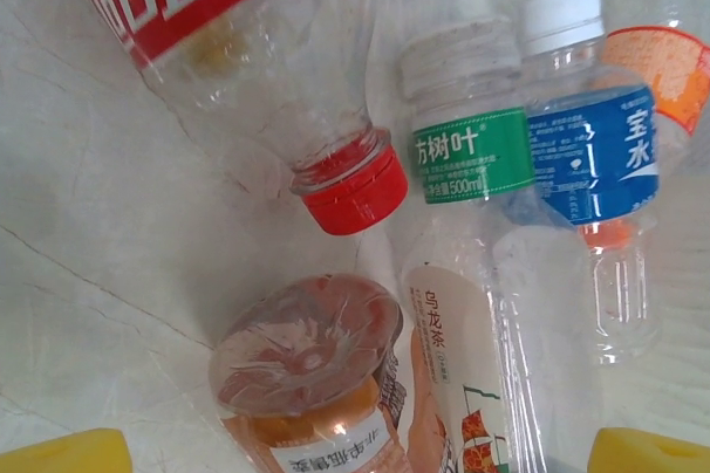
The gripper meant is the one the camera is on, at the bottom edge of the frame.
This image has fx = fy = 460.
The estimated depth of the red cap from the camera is 12.5 centimeters.
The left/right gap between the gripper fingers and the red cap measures 0.3 centimeters to the left.
